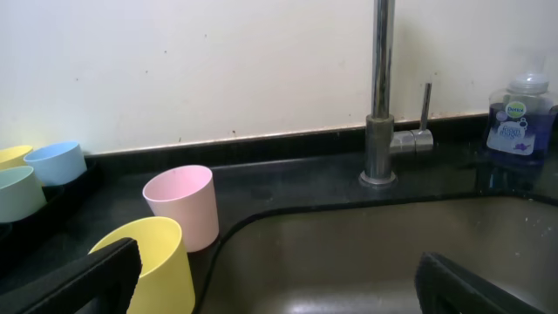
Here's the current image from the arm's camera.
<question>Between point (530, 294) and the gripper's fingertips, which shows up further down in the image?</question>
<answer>point (530, 294)</answer>
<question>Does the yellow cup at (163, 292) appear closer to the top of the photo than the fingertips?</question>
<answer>no</answer>
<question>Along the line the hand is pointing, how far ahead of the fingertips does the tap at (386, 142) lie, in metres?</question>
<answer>0.266 m</answer>
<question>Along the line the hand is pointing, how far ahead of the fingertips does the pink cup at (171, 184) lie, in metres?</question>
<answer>0.195 m</answer>
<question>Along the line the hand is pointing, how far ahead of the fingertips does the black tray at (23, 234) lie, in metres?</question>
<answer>0.152 m</answer>
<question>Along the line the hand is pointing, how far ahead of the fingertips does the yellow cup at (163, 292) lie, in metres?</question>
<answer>0.049 m</answer>
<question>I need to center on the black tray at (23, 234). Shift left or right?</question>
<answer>left</answer>
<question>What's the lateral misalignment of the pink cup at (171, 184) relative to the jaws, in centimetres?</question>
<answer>left: 14.3 cm</answer>
